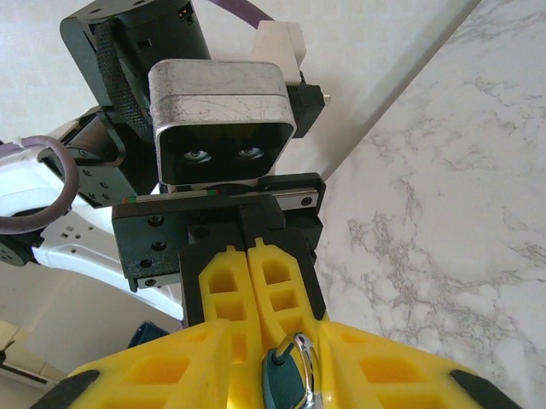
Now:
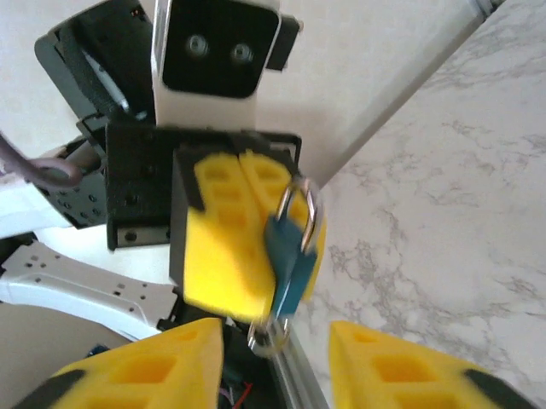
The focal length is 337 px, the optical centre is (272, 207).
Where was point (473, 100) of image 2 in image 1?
[499, 53]
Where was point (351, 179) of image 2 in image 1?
[371, 150]
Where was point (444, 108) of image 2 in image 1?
[467, 65]
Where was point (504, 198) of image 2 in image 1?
[524, 159]
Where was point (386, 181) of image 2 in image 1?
[404, 150]
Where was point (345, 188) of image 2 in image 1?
[365, 160]
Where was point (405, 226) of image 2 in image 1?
[421, 195]
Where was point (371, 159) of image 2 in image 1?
[391, 128]
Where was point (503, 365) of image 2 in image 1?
[510, 334]
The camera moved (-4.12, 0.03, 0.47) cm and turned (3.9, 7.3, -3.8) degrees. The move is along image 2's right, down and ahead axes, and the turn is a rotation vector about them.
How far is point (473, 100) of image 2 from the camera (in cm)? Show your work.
Same point in image 1: (499, 53)
Lens distortion: small
Without the rotation = (499, 53) rotated by (-3.9, -7.3, 3.8) degrees = (444, 102)
Disparity in x = 444 - 473 = -29 px
Pixels from centre = 444 - 272 = 172 px
Depth = (focal length * move right - pixels from centre * move ahead) / disparity = (337 * (-4.12) - 172 * 0.47) / (-29) = (-1388.44 - 80.84) / (-29) = -1469.28 / (-29) = 50.7 cm
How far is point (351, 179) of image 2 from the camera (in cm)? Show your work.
Same point in image 1: (371, 150)
Lens distortion: small
Without the rotation = (371, 150) rotated by (-3.9, -7.3, 3.8) degrees = (328, 180)
Disparity in x = 328 - 351 = -23 px
Pixels from centre = 328 - 272 = 56 px
Depth = (focal length * move right - pixels from centre * move ahead) / disparity = (337 * (-4.12) - 56 * 0.47) / (-23) = (-1388.44 - 26.32) / (-23) = -1414.76 / (-23) = 61.5 cm
